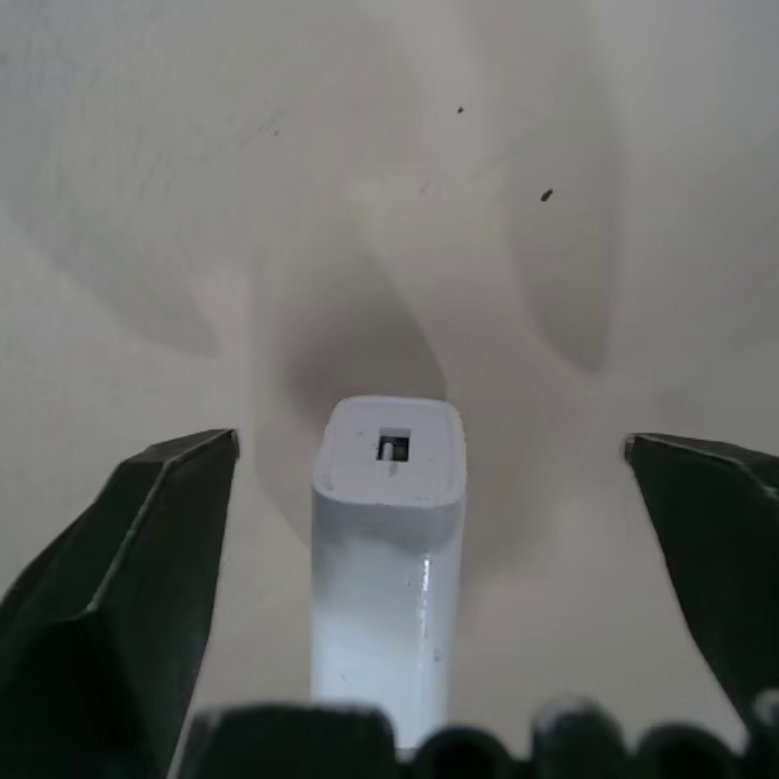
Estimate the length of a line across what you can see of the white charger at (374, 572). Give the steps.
True size ≈ 2.1 cm
Edges: (312, 570), (458, 575)
Apparent size = √((458 - 312)² + (575 - 570)²) = 146 px
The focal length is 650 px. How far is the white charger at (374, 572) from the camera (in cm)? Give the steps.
Depth = focal length × true size / apparent size = 650 × 2.1 / 146 = 9.3 cm
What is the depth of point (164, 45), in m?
0.10
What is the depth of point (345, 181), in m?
0.11
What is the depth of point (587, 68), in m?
0.10
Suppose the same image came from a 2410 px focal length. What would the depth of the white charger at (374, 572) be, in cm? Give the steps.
Depth = focal length × true size / apparent size = 2410 × 2.1 / 146 = 34.7 cm
